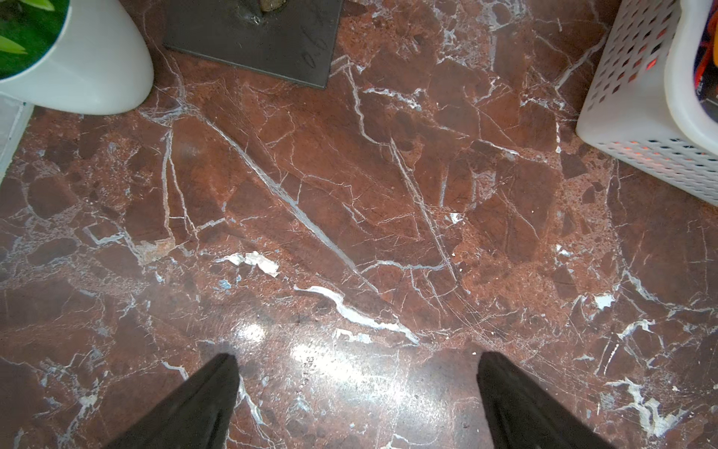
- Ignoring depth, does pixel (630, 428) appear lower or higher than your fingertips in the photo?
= lower
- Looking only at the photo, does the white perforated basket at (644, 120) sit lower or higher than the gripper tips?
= higher
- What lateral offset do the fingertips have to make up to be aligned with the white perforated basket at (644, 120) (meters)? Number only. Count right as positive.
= 0.198
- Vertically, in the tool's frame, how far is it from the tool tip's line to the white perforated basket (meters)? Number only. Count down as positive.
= -0.069
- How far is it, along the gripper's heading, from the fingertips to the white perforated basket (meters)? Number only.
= 0.122
